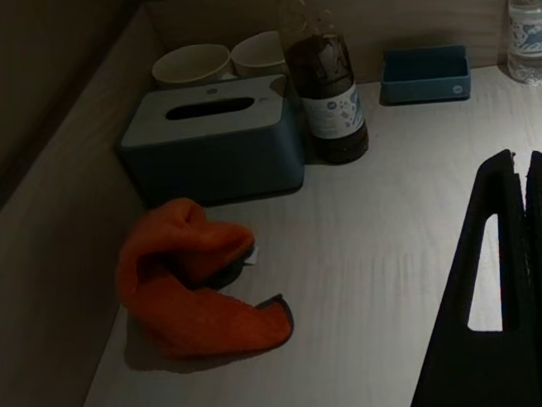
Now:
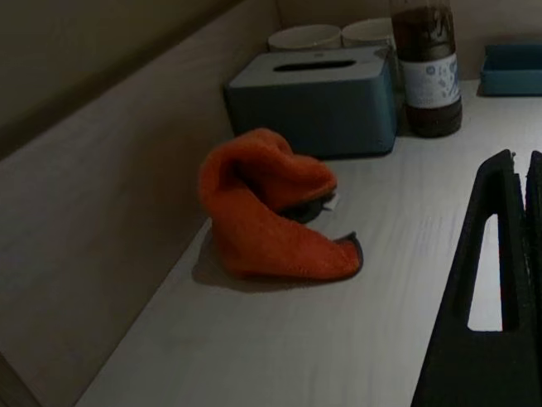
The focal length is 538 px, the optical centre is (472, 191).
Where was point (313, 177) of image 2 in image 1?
[230, 242]
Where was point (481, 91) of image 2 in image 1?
[383, 100]
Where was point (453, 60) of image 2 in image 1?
[352, 90]
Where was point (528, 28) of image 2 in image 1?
[423, 30]
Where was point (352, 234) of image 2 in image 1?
[278, 295]
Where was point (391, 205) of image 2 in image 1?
[312, 252]
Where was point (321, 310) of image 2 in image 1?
[262, 382]
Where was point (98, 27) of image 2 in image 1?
out of view
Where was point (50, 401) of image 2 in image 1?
out of view
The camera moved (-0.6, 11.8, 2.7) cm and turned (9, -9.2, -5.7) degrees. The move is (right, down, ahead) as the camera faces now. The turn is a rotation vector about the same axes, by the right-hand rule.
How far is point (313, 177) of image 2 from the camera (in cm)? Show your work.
Match in image 1: (230, 242)
Lens distortion: small
Corrected for the turn = (230, 242) rotated by (-9, 9.2, 5.7) degrees = (316, 304)
Shift in y = 304 - 177 = 127 px
Pixels from centre = 304 - 191 = 113 px
Depth = (focal length * move down - pixels from centre * move ahead) / shift = (538 * 11.8 - 113 * 2.7) / 127 = (6348.4 - 305.1) / 127 = 6043.3 / 127 = 47.6 cm
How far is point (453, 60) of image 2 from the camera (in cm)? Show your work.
Match in image 1: (352, 90)
Lens distortion: small
Corrected for the turn = (352, 90) rotated by (-9, 9.2, 5.7) degrees = (448, 170)
Shift in y = 170 - 60 = 110 px
Pixels from centre = 170 - 191 = -21 px
Depth = (focal length * move down - pixels from centre * move ahead) / shift = (538 * 11.8 - (-21) * 2.7) / 110 = (6348.4 - (-56.7)) / 110 = 6405.1 / 110 = 58.2 cm
